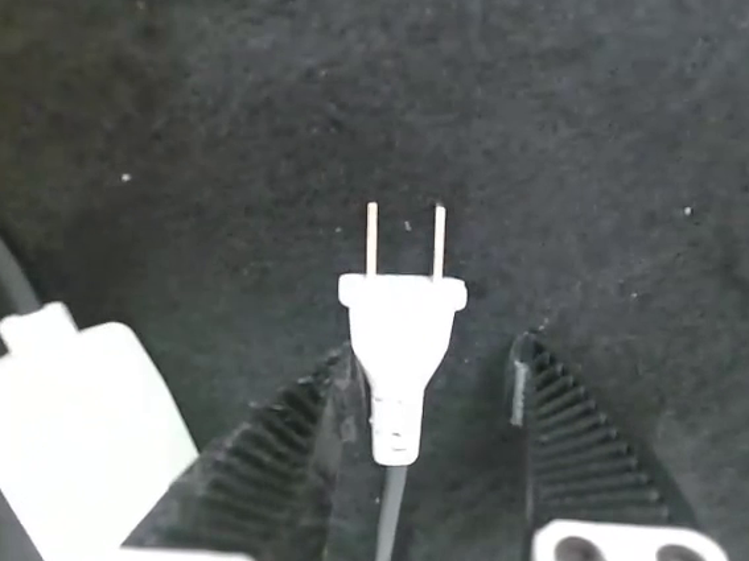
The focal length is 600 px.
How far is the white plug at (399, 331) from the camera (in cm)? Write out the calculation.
True size ~ 2.0 cm
Endpoints: (351, 342), (452, 320)
Size in pixels = sqrt((452 - 351)**2 + (342 - 320)**2) = 103 px
Distance from the camera = focal length * true size / size in pixels = 600 * 2.0 / 103 = 11.7 cm
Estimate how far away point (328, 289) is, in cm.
12.1
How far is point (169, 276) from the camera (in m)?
0.119
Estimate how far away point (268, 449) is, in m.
0.093
